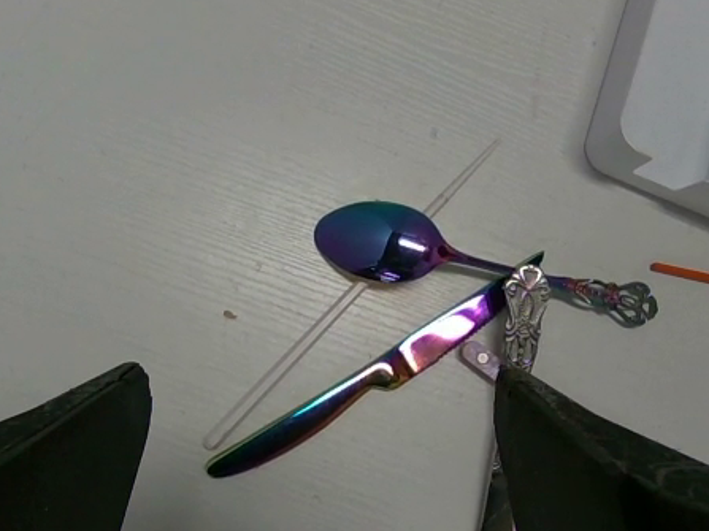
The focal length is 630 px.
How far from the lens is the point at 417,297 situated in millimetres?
342

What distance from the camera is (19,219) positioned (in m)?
0.312

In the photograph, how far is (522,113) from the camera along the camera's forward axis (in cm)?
37.1

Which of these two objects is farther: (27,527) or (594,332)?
(594,332)

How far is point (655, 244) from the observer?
37.3cm

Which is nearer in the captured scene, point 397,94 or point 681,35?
point 397,94

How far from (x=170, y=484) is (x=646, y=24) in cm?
36.3

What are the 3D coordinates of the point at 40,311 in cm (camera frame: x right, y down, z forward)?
(-15.7, 2.3, 30.7)

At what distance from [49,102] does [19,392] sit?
150mm

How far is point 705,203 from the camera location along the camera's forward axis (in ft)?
1.192

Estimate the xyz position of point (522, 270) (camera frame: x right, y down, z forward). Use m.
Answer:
(0.093, 0.003, 0.348)

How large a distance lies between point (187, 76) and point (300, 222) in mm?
99

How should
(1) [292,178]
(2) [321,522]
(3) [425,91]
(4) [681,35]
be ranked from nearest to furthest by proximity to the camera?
(2) [321,522] → (1) [292,178] → (3) [425,91] → (4) [681,35]

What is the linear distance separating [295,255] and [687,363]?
9.34 inches

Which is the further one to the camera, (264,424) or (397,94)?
(397,94)

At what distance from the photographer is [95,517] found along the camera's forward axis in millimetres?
114

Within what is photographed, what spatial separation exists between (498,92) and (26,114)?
25.9cm

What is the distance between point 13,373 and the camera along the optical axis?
299mm

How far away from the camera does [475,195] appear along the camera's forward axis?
0.358 m

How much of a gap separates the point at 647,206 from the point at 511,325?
0.379 ft

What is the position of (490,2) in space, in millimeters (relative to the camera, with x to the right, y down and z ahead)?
(81, -155, 380)

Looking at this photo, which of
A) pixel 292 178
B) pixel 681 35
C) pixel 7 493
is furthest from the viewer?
pixel 681 35

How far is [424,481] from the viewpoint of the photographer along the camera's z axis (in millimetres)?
326
